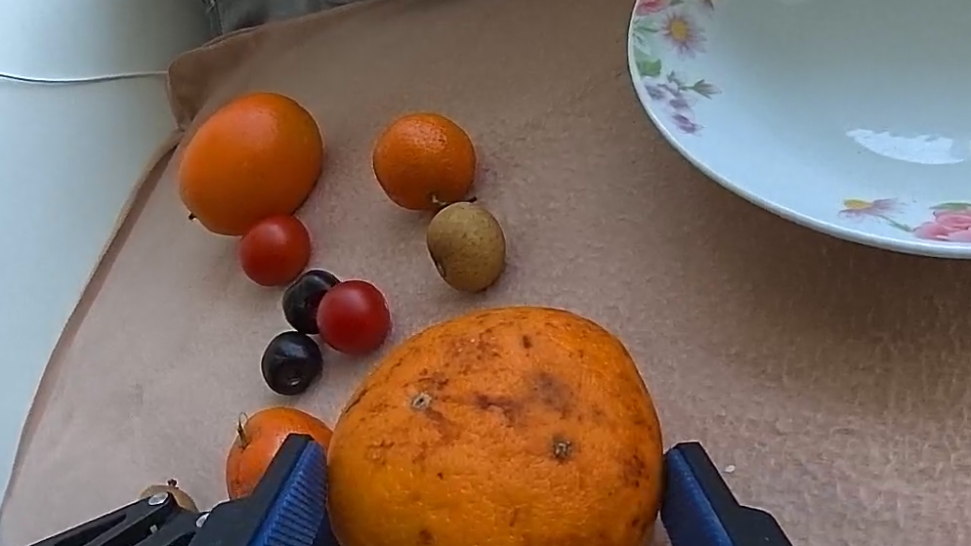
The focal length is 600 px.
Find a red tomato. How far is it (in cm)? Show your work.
Pixel: (274, 252)
Endpoints: (274, 216), (274, 285)
Size in pixels = 285 - 216 = 69 px
Physical size ≈ 3.0 cm
Distance from the camera = focal length · physical size / size in pixels = 600 · 3.0 / 69 = 26.1 cm
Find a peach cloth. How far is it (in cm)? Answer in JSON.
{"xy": [865, 433], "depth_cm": 11.1}
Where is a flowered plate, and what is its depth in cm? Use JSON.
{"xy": [899, 58], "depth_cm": 14.4}
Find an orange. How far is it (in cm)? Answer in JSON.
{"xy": [496, 454], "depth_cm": 10.0}
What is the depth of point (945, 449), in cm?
9.9
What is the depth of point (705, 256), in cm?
15.6
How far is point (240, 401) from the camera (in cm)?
23.1
